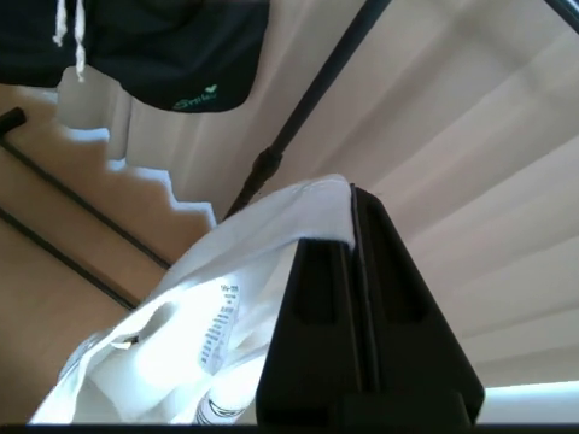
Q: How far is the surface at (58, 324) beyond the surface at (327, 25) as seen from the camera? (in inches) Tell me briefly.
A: By about 15.7 inches.
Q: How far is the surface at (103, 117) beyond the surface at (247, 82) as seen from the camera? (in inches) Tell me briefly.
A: By about 15.8 inches.
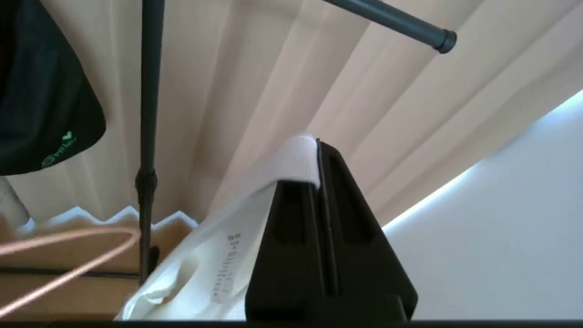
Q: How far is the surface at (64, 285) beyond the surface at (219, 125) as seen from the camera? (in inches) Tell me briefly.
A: By about 6.9 inches.
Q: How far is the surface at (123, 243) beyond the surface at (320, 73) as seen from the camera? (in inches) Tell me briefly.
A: By about 18.4 inches.
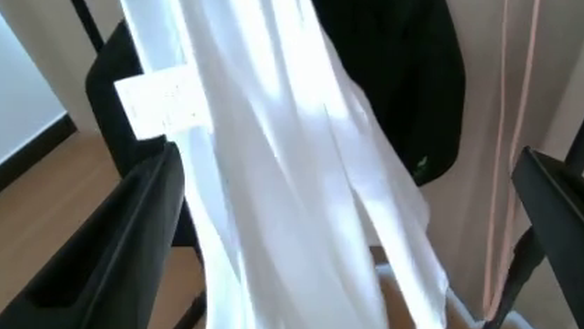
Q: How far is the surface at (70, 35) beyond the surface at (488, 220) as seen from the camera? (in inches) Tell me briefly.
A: By about 21.5 inches.
